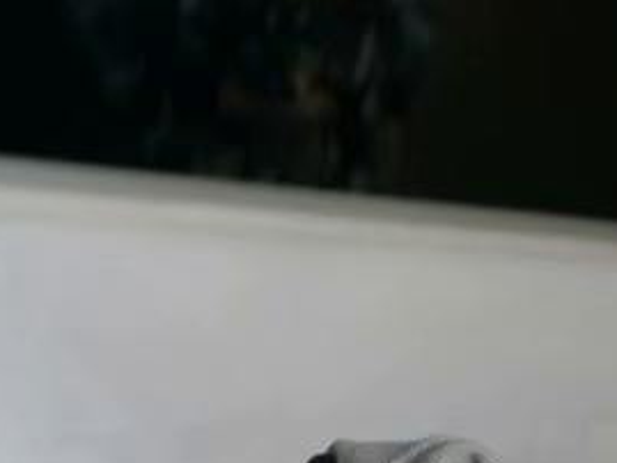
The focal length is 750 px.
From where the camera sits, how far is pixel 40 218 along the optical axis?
1.880ft

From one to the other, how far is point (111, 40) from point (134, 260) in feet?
0.596

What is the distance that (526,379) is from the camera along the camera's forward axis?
34.28 inches

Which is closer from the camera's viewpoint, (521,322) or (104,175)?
(104,175)

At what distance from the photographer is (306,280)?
68.9 cm

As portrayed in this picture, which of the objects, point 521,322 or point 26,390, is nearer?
point 26,390

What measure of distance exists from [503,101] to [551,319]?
0.849 ft

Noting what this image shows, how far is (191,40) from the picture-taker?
2.118 ft

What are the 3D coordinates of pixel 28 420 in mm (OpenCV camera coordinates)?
(-234, 159, 643)

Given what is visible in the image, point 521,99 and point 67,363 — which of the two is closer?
point 67,363

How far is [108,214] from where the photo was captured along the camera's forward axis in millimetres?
592

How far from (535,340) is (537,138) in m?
0.233

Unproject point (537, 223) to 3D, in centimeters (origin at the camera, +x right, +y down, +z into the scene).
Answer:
(25.5, -0.9, 81.2)

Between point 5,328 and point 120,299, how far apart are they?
89 millimetres

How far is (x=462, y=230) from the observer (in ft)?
2.439

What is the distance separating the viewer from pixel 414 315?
2.489ft

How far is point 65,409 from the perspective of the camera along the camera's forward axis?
0.653 metres

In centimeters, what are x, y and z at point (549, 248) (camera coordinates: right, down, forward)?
(26.4, 1.9, 79.8)

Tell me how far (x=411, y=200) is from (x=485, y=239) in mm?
88

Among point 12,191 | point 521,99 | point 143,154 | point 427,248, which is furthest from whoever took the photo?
point 521,99

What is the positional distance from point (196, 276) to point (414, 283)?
0.223m

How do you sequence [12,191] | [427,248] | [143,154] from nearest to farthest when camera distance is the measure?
[12,191] < [143,154] < [427,248]

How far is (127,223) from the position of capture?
601mm
